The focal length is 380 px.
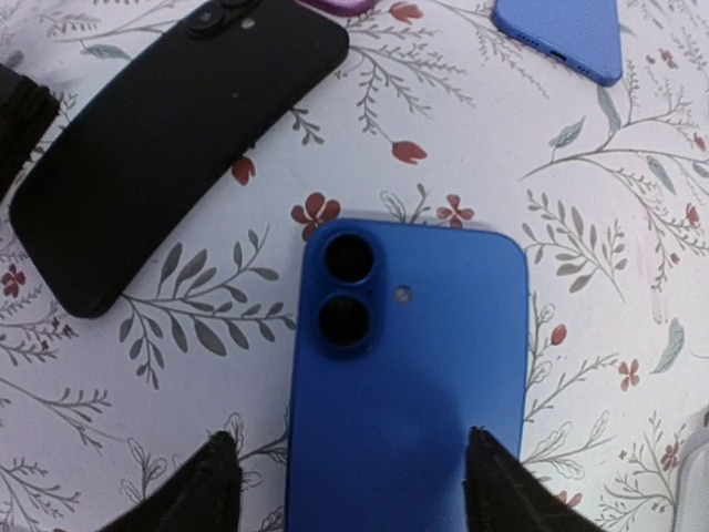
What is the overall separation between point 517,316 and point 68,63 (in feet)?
0.74

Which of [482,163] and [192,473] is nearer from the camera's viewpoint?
[192,473]

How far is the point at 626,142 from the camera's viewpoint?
0.439 ft

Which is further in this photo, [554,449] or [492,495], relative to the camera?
[554,449]

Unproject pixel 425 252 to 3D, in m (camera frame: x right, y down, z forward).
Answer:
(0.023, -0.002, 0.113)

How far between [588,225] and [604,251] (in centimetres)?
1.2

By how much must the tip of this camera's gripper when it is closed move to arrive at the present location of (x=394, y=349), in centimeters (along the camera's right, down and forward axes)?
(1.2, -2.6, 1.2)

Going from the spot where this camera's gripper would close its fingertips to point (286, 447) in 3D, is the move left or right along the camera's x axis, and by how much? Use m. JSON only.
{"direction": "left", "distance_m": 0.020}

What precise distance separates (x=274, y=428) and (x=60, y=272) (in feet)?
0.30

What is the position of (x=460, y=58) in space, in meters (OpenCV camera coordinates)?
(0.045, -0.084, 0.137)

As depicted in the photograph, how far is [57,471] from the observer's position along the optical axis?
3.77 inches

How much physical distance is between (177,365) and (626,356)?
159 millimetres

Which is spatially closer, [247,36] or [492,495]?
[492,495]

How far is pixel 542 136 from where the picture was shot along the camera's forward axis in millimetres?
131

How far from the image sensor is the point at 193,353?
109 mm

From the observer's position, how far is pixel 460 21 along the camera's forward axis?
14.3cm

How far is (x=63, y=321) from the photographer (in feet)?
0.35

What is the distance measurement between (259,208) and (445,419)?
88mm

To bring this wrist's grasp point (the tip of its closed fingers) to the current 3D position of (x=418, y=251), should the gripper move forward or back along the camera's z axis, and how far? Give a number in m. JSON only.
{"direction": "forward", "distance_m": 0.019}

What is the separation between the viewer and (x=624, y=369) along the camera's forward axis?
113 mm

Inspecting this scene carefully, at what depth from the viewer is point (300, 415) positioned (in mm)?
101

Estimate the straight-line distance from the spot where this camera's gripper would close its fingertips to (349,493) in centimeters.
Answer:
1.8

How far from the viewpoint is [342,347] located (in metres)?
0.10

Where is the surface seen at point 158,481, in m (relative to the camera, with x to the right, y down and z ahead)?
(-0.063, 0.073, 0.099)
